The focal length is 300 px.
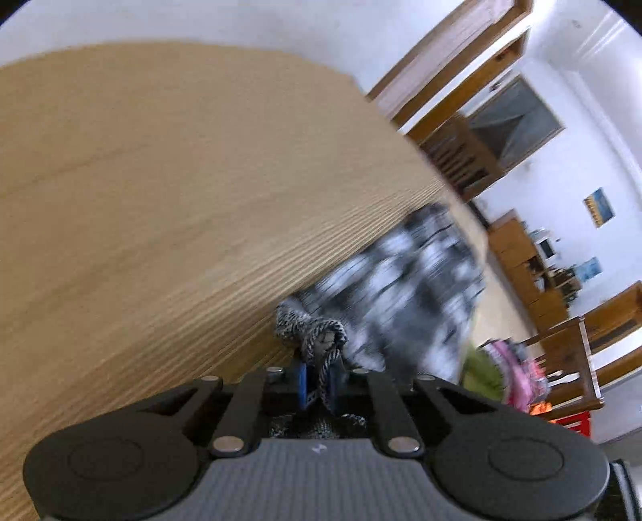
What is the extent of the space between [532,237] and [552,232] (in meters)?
0.38

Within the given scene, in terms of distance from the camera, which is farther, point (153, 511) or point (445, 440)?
point (445, 440)

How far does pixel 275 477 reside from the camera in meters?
0.05

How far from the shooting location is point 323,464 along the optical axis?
0.179 ft

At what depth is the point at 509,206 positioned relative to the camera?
12.192 ft

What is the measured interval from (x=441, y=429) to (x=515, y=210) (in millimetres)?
4642

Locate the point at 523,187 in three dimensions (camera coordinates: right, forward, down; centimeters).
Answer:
(286.9, 347.1, -133.0)

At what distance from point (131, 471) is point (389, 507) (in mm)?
52

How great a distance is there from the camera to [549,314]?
3451 mm

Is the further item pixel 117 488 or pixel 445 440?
pixel 445 440

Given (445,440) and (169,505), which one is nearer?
(169,505)

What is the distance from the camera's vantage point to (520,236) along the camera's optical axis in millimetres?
3452

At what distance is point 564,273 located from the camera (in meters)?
3.39

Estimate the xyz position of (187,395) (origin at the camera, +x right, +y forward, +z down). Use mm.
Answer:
(-41, 82, 35)

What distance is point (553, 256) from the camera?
3.41 meters

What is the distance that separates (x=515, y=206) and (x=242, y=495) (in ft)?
15.52

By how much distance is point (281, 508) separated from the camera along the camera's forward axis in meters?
0.04

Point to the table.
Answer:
[161, 180]
